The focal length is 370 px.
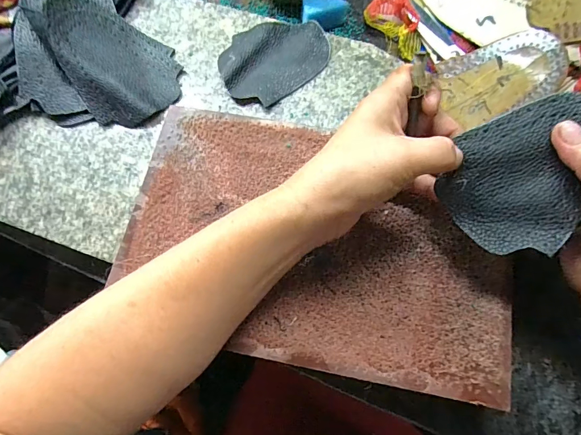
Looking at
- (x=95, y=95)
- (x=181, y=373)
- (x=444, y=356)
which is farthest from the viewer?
(x=95, y=95)

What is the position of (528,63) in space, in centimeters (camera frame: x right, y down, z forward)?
(21.4, -13.9, 33.4)

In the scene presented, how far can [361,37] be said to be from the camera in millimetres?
384

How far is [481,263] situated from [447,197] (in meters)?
0.056

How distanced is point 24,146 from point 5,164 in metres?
0.022

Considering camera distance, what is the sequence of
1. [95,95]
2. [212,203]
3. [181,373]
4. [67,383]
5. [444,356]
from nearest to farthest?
[67,383], [181,373], [444,356], [212,203], [95,95]

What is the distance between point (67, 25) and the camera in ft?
1.082

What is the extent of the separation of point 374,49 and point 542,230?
0.222 meters

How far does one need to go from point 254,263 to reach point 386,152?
0.320 feet

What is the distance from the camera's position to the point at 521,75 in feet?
1.096

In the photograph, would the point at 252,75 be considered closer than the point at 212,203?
No

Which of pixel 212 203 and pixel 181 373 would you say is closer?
pixel 181 373

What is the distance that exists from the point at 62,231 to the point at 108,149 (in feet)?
0.263

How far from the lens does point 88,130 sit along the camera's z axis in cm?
33.7

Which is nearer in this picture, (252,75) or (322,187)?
(322,187)

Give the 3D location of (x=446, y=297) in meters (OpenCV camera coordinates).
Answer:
(0.107, 0.055, 0.256)

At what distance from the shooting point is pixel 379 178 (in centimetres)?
20.8

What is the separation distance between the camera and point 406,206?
277 mm

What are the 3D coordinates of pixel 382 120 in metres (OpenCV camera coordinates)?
(0.054, -0.057, 0.219)

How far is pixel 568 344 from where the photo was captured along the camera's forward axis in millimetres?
274

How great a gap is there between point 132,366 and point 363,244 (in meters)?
0.165

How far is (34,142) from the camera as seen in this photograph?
33.6 cm

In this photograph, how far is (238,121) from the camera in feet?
1.005
